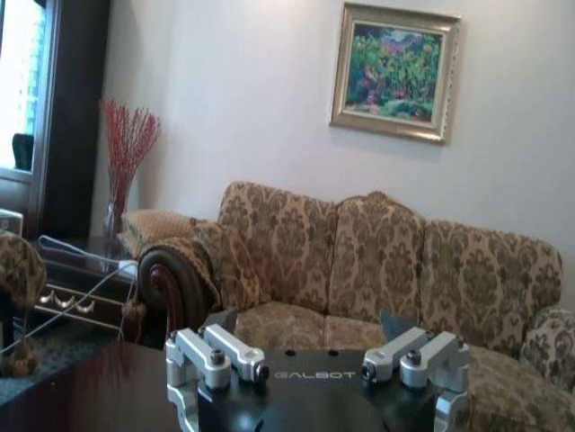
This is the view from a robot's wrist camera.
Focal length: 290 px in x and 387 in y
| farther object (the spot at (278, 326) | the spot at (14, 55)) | The spot at (14, 55). |
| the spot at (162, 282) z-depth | 1.25 m. |
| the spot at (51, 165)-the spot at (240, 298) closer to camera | The spot at (240, 298). |
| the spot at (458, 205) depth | 2.00 m. |
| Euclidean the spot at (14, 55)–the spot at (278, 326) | 2.22 m. |
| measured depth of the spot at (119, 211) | 2.04 m. |
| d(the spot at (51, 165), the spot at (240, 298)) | 1.53 m. |
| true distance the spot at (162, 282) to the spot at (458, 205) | 1.88 m. |
